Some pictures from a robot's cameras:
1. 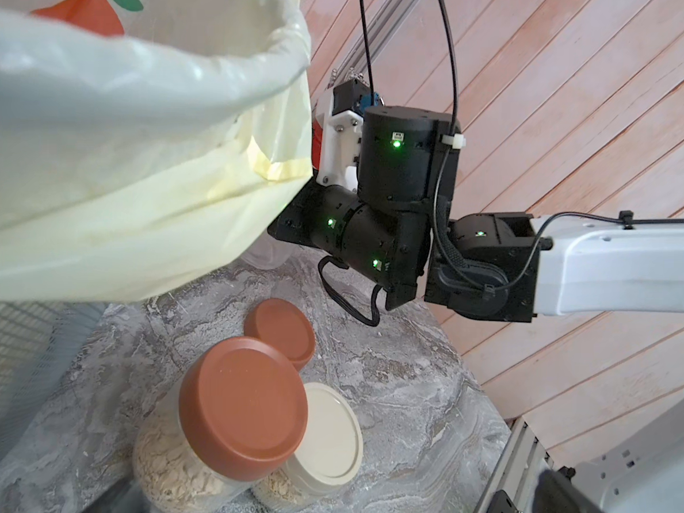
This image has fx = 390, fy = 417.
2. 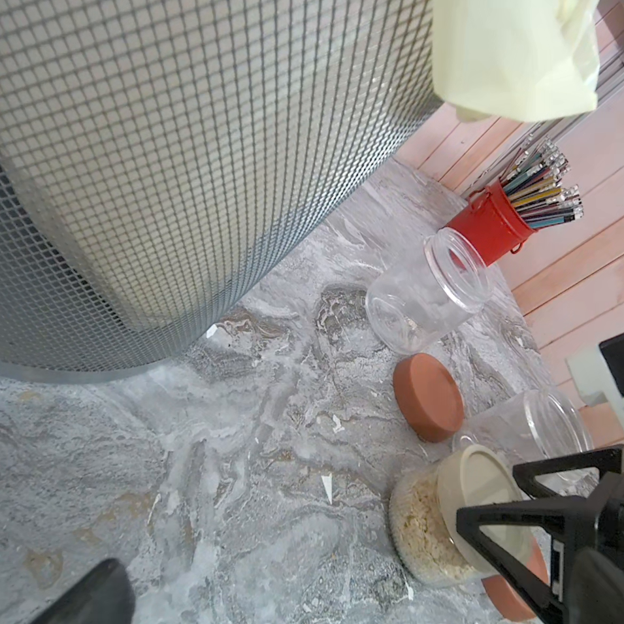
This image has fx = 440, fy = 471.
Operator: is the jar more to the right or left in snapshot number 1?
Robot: left
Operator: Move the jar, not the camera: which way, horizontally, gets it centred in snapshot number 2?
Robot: left
